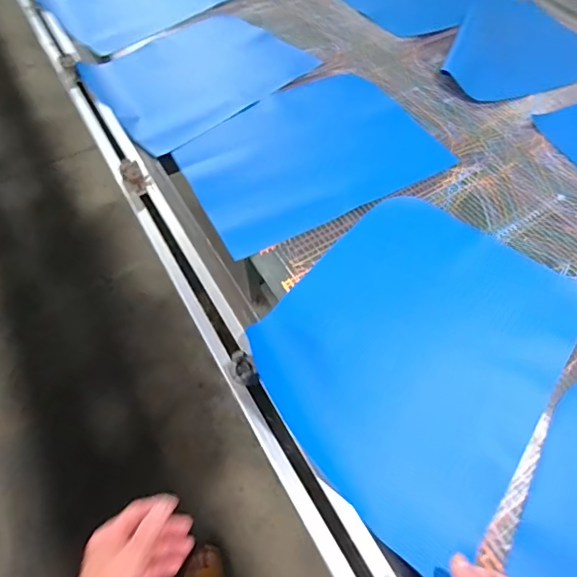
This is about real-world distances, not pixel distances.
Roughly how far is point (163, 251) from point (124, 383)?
2.628ft

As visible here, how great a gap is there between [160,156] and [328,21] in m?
0.57

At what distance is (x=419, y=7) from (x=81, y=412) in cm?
143.3

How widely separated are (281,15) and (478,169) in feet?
2.09

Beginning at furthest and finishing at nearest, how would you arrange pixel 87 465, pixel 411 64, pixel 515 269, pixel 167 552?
1. pixel 87 465
2. pixel 411 64
3. pixel 515 269
4. pixel 167 552

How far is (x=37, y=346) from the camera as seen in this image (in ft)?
4.54

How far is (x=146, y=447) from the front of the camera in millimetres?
1280

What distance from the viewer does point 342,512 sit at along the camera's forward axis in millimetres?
483

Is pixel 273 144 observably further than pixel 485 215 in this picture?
Yes

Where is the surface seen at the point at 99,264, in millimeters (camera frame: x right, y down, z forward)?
(-635, -91, 1525)

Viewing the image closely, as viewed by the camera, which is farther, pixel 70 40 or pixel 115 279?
pixel 115 279

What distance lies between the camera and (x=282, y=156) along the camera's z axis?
32.18 inches

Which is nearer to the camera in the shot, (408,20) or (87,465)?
(408,20)

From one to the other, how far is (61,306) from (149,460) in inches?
21.94

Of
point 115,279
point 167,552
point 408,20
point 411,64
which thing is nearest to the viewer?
point 167,552

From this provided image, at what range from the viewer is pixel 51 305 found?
1.44m

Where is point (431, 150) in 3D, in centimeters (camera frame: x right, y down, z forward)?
(27.2, -26.4, 79.2)

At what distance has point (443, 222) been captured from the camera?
0.71m

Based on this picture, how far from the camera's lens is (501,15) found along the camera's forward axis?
0.96 m

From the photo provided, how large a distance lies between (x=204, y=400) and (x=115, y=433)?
0.823 feet

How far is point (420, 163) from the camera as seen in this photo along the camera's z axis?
0.79m

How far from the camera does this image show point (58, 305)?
143.9 cm

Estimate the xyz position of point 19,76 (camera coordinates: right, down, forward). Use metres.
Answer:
(-1.216, -0.971, 1.977)
